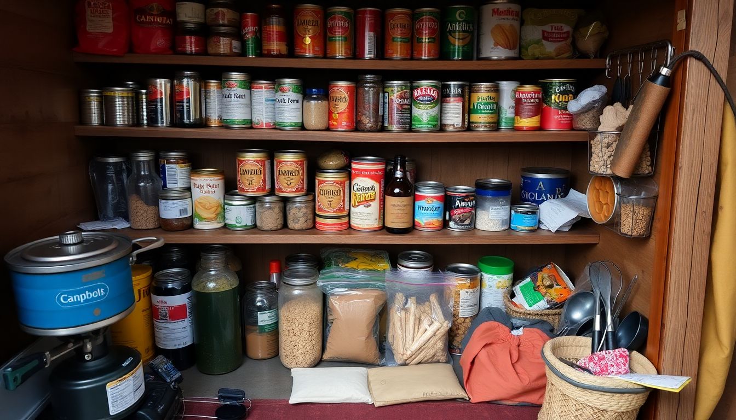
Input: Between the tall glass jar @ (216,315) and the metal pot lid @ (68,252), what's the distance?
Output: Just about 0.349 m.
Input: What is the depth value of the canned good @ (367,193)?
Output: Around 1.295 m.
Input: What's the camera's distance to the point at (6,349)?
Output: Depth: 1.061 m.
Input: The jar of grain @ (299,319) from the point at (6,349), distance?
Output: Around 0.471 m.
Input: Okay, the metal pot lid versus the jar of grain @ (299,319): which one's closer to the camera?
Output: That would be the metal pot lid.
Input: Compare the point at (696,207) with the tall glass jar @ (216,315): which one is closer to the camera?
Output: the point at (696,207)
